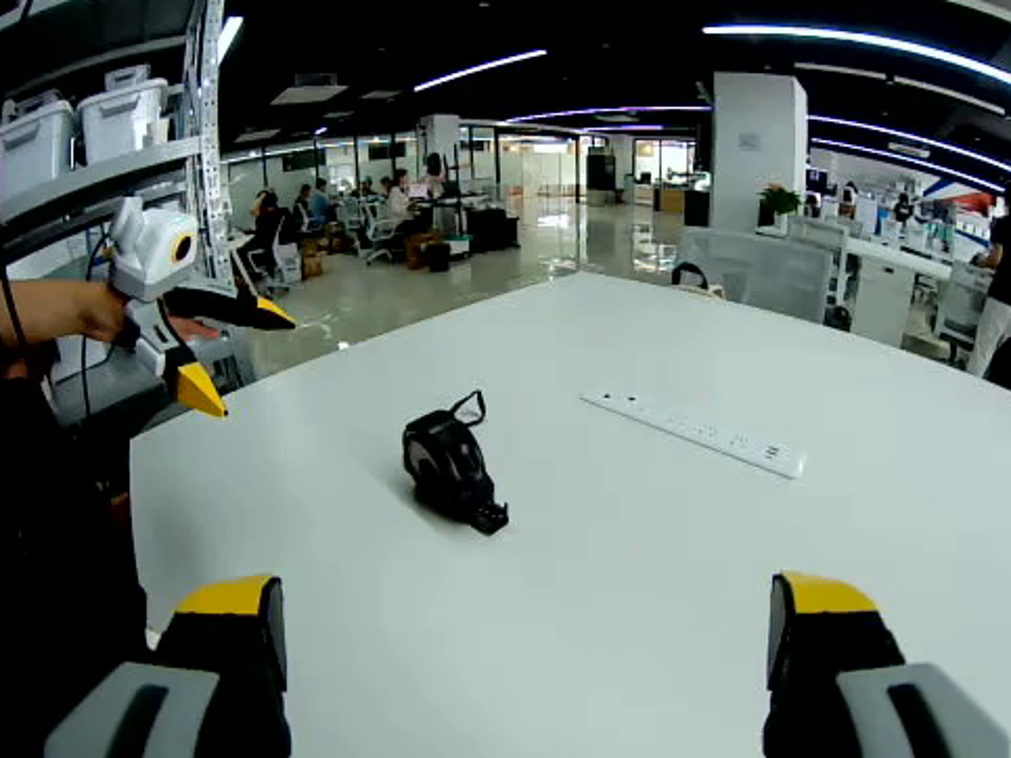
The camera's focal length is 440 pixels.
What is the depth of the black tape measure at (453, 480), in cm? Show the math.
Real size: about 10.2 cm
Edge pixels: (439, 410), (462, 521)
Size in pixels = sqrt((462 - 439)^2 + (521 - 410)^2) = 113 px
Distance = focal length * real size / size in pixels = 440 * 10.2 / 113 = 39.7 cm
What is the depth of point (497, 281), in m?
3.992
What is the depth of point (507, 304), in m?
0.975
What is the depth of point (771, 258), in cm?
99.9
